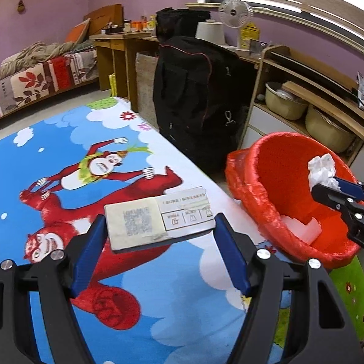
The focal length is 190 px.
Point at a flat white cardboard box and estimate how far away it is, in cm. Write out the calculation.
Location: (158, 216)
Endpoints: (107, 230), (212, 209)
Size in the image = √((212 - 107)² + (230 - 209)²) = 107 px
Actual size ≈ 6.6 cm
Depth = focal length · actual size / size in the image = 190 · 6.6 / 107 = 11.7 cm
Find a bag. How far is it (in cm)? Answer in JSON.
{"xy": [322, 169], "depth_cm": 14.5}
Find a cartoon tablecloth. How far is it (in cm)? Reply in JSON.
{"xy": [8, 182], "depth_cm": 26.5}
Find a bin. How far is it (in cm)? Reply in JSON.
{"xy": [269, 164], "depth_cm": 32.6}
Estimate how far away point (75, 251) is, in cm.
7.4
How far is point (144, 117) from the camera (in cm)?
155.9
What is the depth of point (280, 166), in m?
0.337
